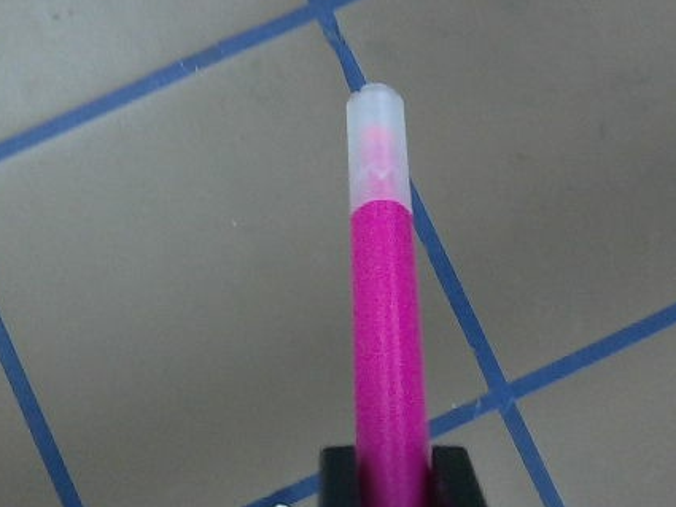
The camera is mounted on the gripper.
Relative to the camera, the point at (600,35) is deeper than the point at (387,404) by 26.3 cm.
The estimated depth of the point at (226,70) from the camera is 41.7 cm.
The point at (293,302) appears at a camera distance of 41.4 cm.
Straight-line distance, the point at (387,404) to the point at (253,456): 27.8 cm.
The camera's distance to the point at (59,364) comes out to 41.4 cm.
